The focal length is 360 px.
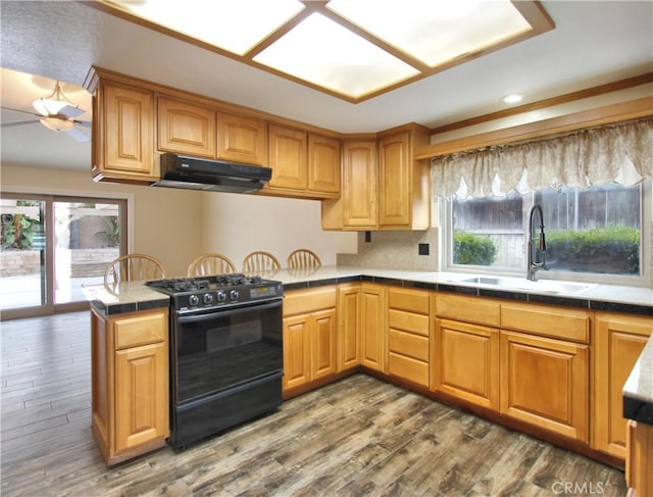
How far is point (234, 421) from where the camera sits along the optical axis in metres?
2.28

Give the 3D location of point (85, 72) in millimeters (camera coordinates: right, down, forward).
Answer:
(-1420, -1033, 2117)

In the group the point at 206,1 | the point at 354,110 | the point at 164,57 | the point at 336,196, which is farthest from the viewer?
the point at 336,196

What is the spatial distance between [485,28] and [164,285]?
7.81 ft

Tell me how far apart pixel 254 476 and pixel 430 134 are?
2936 millimetres

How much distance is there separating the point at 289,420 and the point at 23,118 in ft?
12.6

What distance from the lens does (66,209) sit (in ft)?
18.9

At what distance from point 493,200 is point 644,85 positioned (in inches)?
45.7

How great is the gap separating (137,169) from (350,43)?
4.90ft

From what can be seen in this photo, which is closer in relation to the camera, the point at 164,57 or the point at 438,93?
the point at 164,57

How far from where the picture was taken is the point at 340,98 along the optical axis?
2527 millimetres

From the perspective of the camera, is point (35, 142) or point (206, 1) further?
point (35, 142)

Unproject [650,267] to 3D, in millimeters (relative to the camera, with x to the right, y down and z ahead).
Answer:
(2022, 121, 2246)

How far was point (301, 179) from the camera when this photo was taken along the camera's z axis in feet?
10.4

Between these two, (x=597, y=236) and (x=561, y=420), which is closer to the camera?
(x=561, y=420)

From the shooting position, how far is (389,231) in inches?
141

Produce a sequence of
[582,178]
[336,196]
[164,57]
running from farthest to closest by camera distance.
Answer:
[336,196]
[582,178]
[164,57]

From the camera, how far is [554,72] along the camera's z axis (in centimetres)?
215

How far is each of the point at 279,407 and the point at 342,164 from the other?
2191 mm

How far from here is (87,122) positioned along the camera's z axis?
130 inches

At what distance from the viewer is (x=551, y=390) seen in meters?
2.08

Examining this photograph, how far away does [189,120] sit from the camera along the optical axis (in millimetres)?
2475

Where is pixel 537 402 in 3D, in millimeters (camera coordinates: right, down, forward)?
(1249, 913, 2133)
